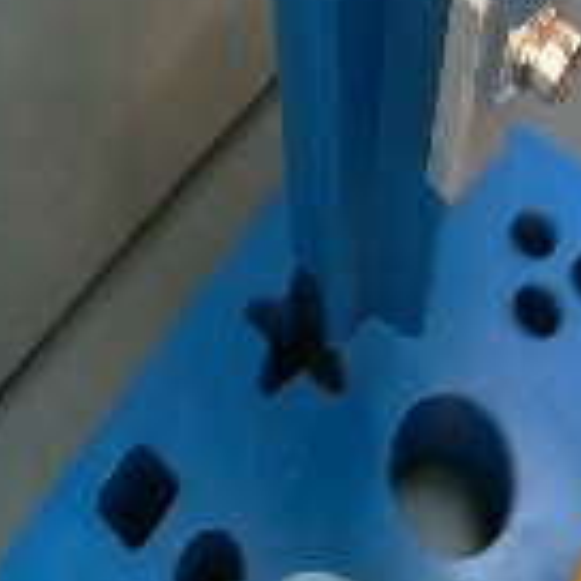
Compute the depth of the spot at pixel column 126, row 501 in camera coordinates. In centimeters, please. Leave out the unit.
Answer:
25.3
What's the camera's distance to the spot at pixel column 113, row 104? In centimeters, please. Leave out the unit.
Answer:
32.2
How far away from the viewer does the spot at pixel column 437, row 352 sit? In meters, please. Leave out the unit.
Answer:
0.244
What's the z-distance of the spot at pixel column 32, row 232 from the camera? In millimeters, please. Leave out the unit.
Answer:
307
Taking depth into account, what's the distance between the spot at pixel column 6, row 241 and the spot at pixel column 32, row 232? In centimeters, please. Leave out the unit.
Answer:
1.1
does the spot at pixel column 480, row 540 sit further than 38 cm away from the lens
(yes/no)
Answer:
no
